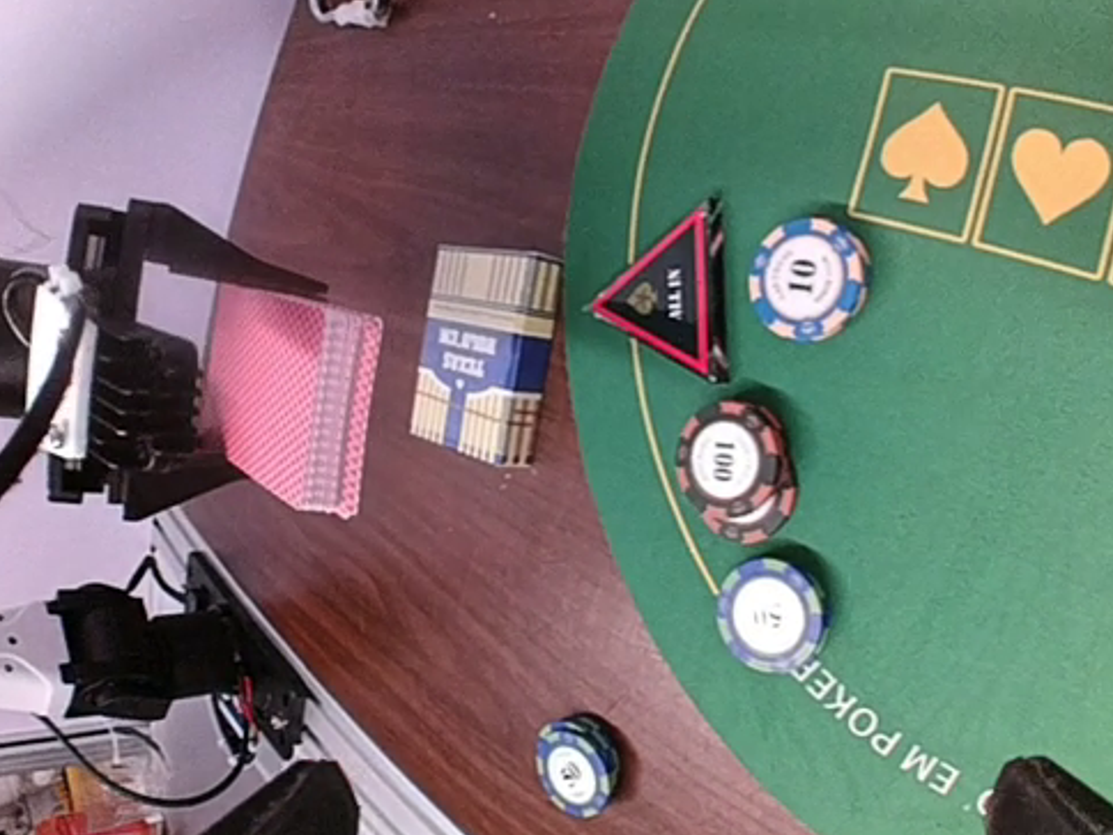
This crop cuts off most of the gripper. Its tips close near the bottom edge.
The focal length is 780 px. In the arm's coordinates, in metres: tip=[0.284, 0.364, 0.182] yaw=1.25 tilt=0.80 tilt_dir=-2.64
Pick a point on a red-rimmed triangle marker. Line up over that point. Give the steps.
Red-rimmed triangle marker: pixel (665, 300)
Where the gripper would land: (991, 616)
Error right in the picture ≈ -0.110 m
Error up in the picture ≈ 0.111 m
Picture right, in the arm's axes = (cos(yaw), sin(yaw)) = (cos(1.25), sin(1.25)) = (0.315, 0.949)
Picture up, in the arm's axes = (-sin(yaw), cos(yaw)) = (-0.949, 0.315)
Move = error right × picture right + error up × picture up = -0.110 × (0.315, 0.949) + 0.111 × (-0.949, 0.315) = (-0.140, -0.069) m
Target = tip + move = (0.284, 0.364) + (-0.140, -0.069) = (0.144, 0.295) m
Distance to move = √((-0.140)² + (-0.069)²) = 0.156 m
Lined up before moving (within 0.02 m)? 0.156 ≥ 0.02, so no
